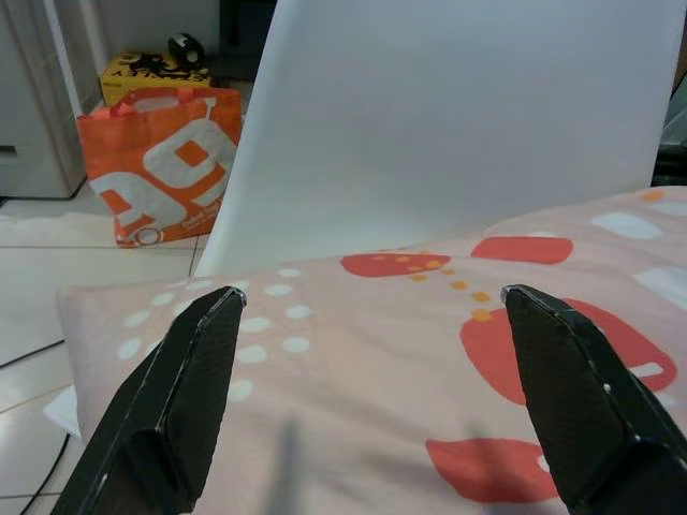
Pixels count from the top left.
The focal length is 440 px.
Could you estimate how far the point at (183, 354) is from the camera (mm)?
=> 78 millimeters
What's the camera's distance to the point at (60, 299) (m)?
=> 0.282 meters
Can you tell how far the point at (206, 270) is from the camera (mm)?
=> 398 millimeters
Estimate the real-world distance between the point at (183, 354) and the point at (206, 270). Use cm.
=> 33.5 centimeters
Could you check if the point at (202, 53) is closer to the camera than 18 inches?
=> No
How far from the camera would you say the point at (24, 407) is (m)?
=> 0.741 meters
